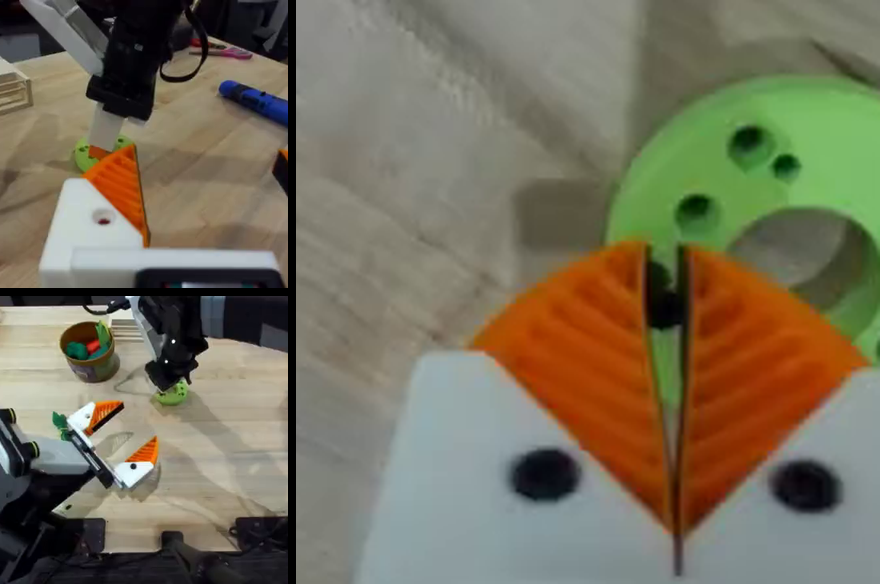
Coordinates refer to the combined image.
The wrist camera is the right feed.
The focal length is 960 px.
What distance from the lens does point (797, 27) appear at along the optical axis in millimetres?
206

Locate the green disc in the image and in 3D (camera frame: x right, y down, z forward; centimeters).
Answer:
(813, 232), at (5.4, -1.4, 22.5)

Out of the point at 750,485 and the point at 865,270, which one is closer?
the point at 750,485

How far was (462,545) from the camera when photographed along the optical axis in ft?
0.452

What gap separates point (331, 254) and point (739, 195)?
10.1 cm

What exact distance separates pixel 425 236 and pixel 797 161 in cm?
9.1

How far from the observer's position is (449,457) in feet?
0.500

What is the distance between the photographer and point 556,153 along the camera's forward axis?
0.222m

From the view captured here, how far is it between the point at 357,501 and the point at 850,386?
0.162m

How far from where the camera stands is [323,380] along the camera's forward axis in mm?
254

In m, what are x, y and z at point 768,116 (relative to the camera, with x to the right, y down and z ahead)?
(0.038, -0.037, 0.195)

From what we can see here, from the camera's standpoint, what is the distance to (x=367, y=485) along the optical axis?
26.8 cm

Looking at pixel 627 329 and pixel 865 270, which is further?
pixel 865 270

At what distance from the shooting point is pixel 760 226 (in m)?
0.225

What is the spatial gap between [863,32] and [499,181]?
0.090 metres

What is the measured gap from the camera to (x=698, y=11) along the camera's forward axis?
0.675 ft

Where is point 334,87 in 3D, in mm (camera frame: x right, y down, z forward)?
(-57, -47, 218)

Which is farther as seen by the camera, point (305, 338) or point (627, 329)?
point (305, 338)
